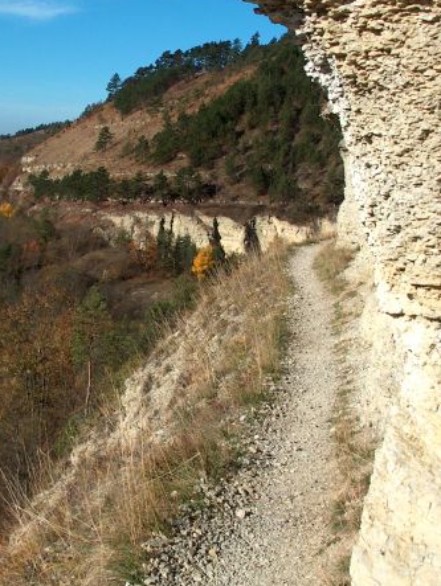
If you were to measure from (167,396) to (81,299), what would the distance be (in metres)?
26.6

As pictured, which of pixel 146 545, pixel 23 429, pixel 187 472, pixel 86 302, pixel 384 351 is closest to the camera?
pixel 146 545

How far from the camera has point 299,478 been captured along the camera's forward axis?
21.0 ft

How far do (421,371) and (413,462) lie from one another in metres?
0.45

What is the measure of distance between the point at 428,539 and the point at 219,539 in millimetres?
2663

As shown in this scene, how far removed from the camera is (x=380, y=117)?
3.02m

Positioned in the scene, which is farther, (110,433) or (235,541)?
(110,433)

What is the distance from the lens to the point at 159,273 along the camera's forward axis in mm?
43668

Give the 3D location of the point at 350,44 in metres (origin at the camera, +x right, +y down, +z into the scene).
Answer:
(0.57, -1.10, 2.90)

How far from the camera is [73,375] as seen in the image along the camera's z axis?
2335 cm

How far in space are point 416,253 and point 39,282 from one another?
37820 millimetres

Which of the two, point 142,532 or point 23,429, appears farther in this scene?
point 23,429

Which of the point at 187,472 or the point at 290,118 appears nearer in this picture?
the point at 187,472

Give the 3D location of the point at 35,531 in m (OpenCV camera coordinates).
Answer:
(-1.65, 2.11, 5.86)

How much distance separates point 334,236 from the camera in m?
22.1

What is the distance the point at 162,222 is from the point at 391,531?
43.6m

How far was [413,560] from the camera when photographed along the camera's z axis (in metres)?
3.24

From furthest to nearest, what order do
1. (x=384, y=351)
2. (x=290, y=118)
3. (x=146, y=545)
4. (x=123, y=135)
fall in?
(x=123, y=135), (x=290, y=118), (x=384, y=351), (x=146, y=545)

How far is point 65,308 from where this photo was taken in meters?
32.5

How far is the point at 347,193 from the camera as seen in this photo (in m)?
16.2

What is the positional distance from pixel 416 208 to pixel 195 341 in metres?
9.25

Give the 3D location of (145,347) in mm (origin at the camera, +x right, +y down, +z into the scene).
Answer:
(-1812, 1294, 15756)

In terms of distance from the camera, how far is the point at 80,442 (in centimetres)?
1069
